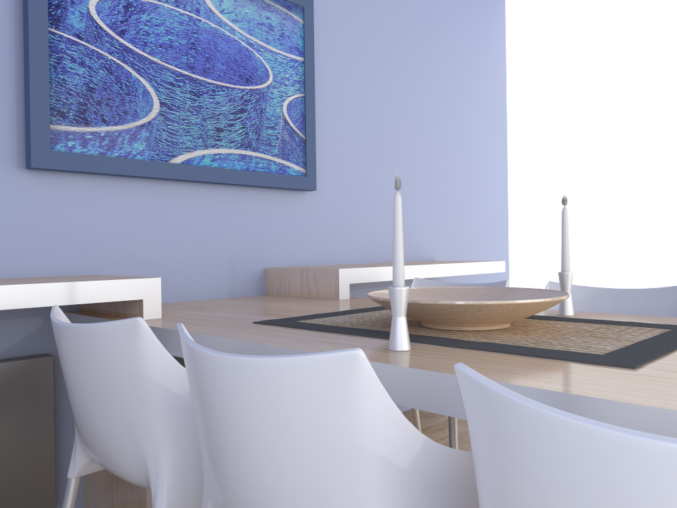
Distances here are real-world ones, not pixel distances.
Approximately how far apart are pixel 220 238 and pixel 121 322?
1.35 metres

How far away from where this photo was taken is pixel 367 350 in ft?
3.84

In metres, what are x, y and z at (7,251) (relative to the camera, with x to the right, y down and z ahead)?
(-1.06, -0.01, 1.92)

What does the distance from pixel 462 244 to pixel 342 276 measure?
165cm

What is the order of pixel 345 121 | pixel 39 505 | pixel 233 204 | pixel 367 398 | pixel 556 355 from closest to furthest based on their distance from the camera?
1. pixel 367 398
2. pixel 556 355
3. pixel 39 505
4. pixel 233 204
5. pixel 345 121

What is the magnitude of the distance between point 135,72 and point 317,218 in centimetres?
108

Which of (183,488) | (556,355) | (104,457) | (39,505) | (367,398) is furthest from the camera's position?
(39,505)

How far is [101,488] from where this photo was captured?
6.50ft

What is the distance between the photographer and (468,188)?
3.85 metres

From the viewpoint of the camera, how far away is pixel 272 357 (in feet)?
2.61

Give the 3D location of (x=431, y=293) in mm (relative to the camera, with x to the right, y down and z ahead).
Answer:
(266, 114, 1715)

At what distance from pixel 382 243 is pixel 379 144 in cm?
54

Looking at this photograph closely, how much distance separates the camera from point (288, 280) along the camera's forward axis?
8.39 ft

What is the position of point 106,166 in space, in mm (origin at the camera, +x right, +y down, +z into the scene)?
(-809, -303, 2080)

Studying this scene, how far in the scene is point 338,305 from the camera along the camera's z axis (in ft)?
6.98

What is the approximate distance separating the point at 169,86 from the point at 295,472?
182 cm

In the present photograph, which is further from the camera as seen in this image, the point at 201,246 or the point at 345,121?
the point at 345,121

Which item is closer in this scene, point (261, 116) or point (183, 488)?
point (183, 488)

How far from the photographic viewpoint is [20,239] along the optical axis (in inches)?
76.7

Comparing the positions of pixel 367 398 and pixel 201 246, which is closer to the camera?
pixel 367 398

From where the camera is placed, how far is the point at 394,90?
10.9ft

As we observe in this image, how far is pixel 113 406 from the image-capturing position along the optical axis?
121 centimetres

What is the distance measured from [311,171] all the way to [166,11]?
2.98ft
